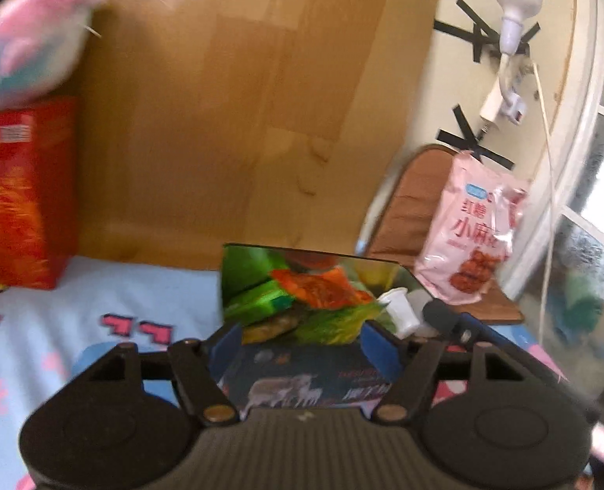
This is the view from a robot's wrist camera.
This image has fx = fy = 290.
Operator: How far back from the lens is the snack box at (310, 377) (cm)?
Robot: 19.8
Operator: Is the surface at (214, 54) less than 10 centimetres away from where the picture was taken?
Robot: No
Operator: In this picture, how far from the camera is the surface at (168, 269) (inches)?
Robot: 12.8
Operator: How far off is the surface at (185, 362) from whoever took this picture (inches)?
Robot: 3.1
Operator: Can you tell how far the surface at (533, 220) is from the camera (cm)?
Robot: 51.5
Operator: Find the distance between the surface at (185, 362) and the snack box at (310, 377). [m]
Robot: 0.140
